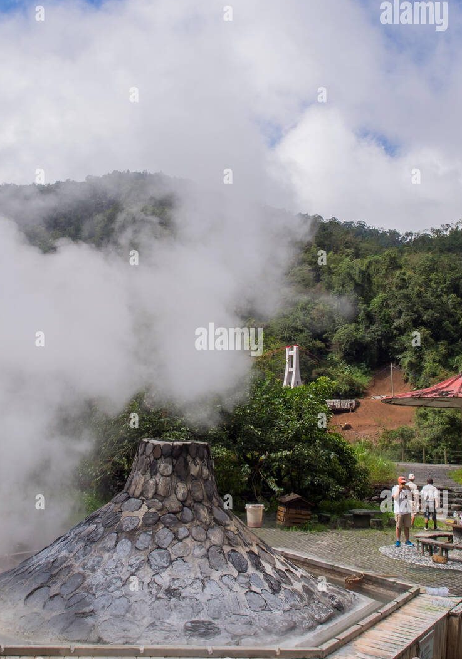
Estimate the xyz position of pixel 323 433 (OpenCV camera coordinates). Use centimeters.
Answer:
(268, 300, 1674)

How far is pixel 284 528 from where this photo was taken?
1382cm

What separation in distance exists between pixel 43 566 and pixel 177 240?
4511 mm

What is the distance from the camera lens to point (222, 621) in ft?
13.7

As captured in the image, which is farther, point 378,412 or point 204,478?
point 378,412

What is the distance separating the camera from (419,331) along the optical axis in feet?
155

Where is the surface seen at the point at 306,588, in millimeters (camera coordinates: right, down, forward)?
(659, 2250, 4947)

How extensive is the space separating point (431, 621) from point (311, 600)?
3.18 ft

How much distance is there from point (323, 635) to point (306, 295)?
49.1 meters

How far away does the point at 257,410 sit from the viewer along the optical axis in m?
16.2

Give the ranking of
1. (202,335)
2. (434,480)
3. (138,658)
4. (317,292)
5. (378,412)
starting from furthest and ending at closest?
1. (317,292)
2. (378,412)
3. (434,480)
4. (202,335)
5. (138,658)

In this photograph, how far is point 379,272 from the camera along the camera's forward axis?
56423mm

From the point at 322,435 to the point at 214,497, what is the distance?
1196 centimetres

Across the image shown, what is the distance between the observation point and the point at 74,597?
4324 mm

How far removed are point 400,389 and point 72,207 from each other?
1669 inches

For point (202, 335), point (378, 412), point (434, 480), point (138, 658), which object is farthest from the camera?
point (378, 412)

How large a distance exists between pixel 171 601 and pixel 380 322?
5095 cm

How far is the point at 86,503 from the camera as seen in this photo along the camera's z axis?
41.7ft

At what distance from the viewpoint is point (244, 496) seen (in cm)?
1682

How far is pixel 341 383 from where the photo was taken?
51.3 metres

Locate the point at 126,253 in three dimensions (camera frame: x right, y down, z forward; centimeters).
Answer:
(-137, -100, 778)

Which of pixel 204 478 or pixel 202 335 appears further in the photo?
pixel 202 335

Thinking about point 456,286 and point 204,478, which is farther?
point 456,286
